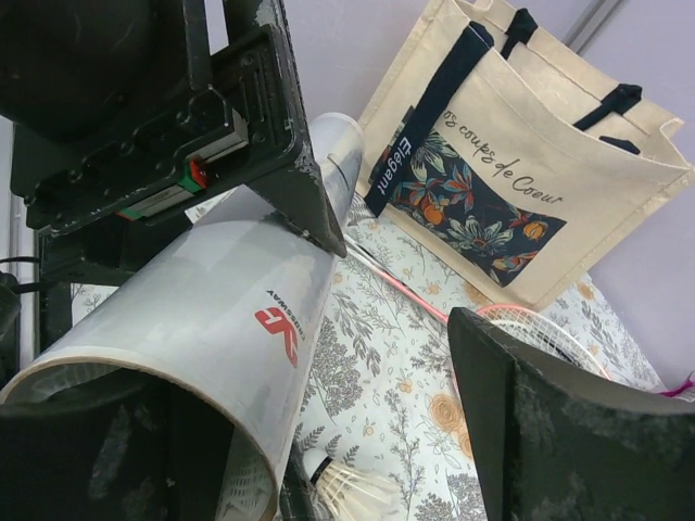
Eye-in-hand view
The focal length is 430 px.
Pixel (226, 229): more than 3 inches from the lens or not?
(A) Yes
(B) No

(A) Yes

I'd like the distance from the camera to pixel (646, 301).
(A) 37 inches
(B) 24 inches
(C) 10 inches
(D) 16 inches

(B) 24 inches

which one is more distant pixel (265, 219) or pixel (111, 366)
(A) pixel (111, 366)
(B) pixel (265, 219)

(B) pixel (265, 219)

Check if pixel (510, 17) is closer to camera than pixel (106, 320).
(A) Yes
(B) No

(B) No

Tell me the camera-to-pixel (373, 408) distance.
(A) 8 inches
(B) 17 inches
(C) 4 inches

(B) 17 inches

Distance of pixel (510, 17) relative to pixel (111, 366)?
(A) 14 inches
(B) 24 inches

(B) 24 inches

